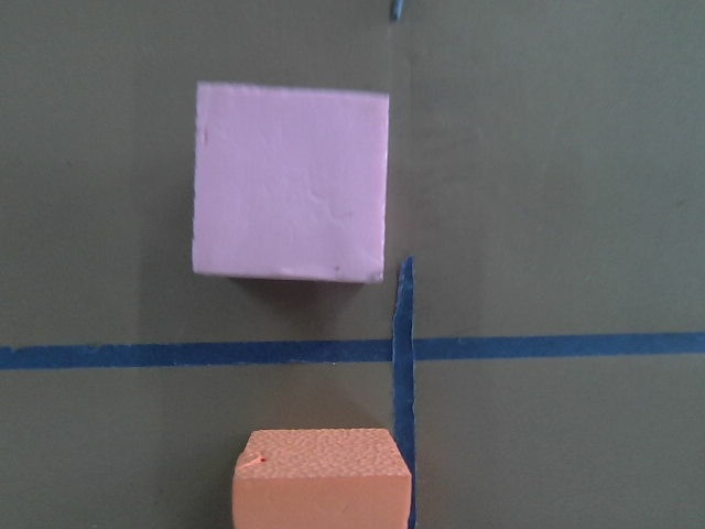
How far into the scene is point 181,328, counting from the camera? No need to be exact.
9 inches.
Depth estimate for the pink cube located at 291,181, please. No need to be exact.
7 inches.
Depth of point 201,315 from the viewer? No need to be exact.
9 inches.
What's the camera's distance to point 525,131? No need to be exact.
9 inches.
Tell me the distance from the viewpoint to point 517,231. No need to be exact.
9 inches.
